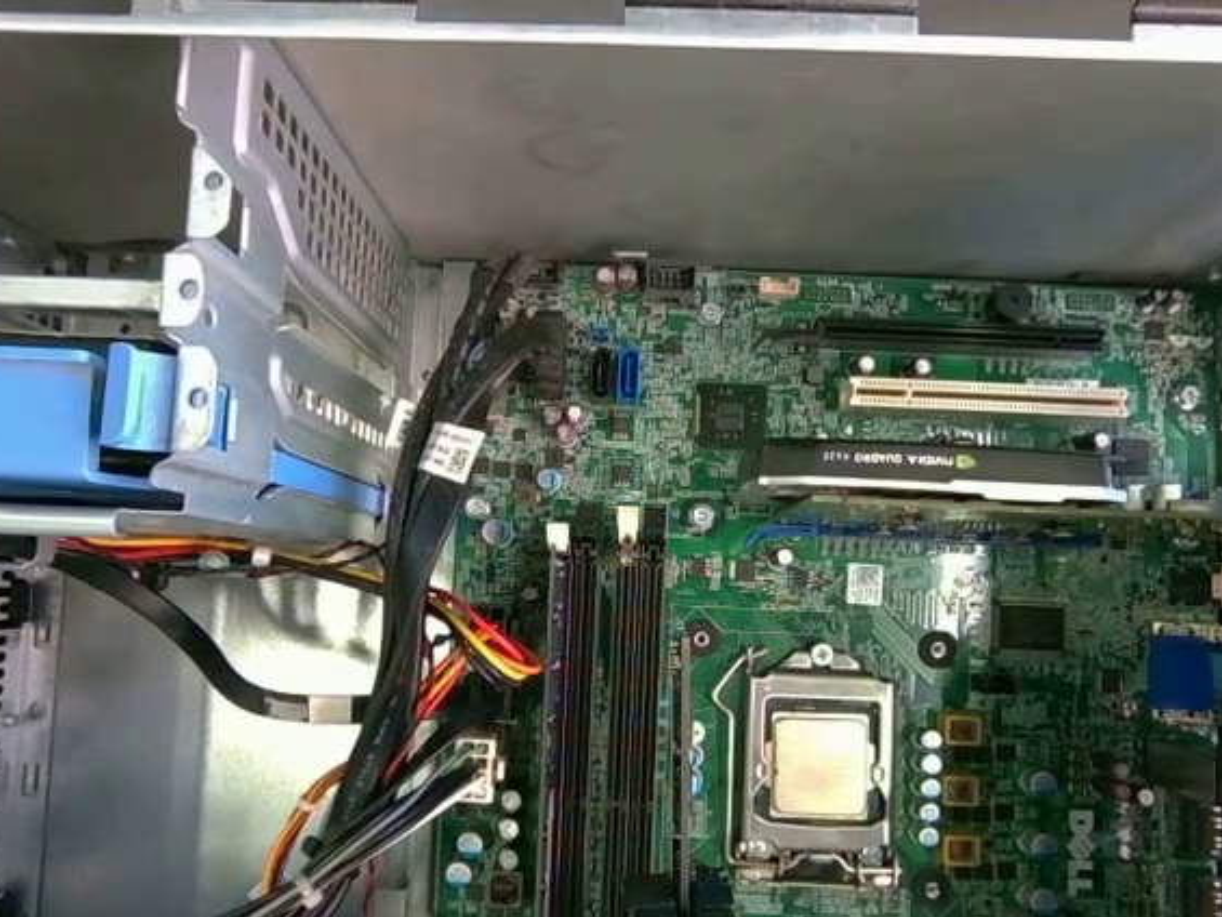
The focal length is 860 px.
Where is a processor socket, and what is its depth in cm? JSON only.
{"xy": [820, 723], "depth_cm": 26.3}
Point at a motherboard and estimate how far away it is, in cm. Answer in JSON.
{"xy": [859, 556], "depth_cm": 27.2}
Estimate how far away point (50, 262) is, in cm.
28.4
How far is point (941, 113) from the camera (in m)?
0.186
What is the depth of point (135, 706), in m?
0.294
